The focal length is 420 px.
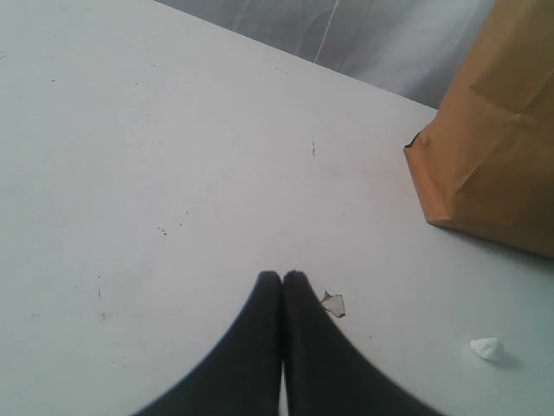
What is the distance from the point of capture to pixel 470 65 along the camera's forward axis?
41.9 centimetres

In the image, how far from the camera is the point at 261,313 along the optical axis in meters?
0.091

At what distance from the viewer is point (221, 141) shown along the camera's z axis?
1.408 feet

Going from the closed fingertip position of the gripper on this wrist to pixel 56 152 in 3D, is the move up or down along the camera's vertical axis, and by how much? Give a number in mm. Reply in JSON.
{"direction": "up", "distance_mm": 60}

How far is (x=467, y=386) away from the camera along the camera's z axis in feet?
1.010

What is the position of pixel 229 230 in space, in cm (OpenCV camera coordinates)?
(-3.7, 3.4, 34.0)

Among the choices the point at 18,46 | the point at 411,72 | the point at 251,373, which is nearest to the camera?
the point at 251,373

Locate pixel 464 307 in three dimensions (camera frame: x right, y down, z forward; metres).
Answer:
(0.163, 0.102, 0.372)

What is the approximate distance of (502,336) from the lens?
36.2cm

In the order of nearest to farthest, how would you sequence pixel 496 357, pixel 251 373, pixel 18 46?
pixel 251 373 → pixel 496 357 → pixel 18 46

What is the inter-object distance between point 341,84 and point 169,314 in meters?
0.475

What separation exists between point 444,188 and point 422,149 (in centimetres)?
8.5

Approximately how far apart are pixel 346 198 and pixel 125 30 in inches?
13.66

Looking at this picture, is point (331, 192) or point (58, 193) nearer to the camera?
point (58, 193)

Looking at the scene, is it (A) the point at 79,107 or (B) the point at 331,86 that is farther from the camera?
(B) the point at 331,86

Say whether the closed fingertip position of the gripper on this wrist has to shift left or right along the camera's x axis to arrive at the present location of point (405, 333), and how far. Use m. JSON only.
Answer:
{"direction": "right", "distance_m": 0.097}

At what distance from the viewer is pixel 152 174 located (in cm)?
35.9

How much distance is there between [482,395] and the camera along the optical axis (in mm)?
306

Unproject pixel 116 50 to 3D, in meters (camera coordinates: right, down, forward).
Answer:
(-0.182, -0.158, 0.491)

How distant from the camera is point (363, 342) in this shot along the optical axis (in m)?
0.304

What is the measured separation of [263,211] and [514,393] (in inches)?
9.29

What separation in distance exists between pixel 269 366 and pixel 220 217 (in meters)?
0.279

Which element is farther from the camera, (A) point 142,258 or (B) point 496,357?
(B) point 496,357

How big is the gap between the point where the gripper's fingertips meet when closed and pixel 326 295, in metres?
0.214

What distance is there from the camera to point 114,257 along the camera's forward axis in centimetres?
28.4

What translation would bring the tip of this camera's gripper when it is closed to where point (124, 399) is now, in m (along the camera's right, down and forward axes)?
(-0.079, 0.075, 0.100)

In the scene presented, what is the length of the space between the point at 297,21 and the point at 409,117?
0.245m
